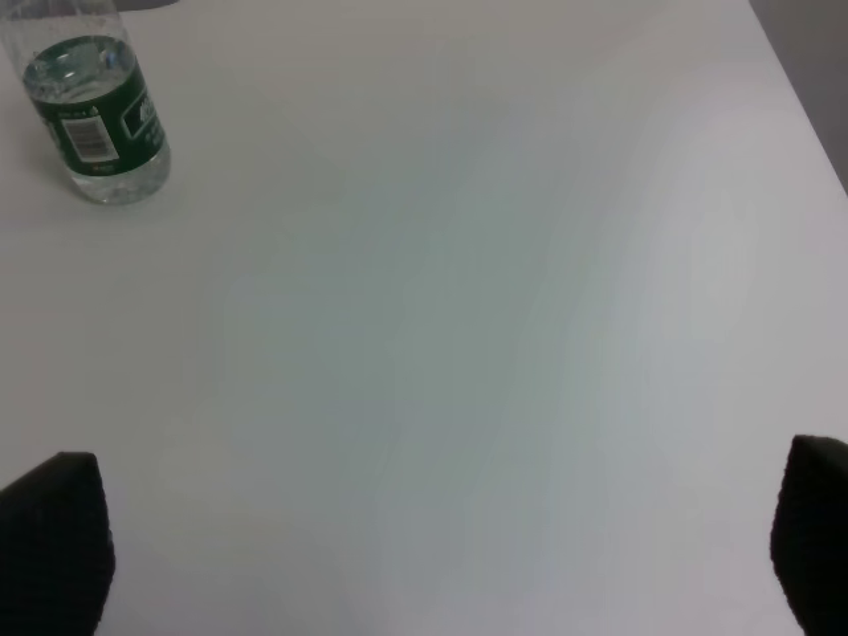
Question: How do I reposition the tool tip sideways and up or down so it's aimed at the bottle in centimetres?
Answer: 17.1 cm left, then 4.1 cm up

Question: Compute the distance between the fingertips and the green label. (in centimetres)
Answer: around 38.7 cm

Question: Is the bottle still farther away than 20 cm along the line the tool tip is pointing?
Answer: yes

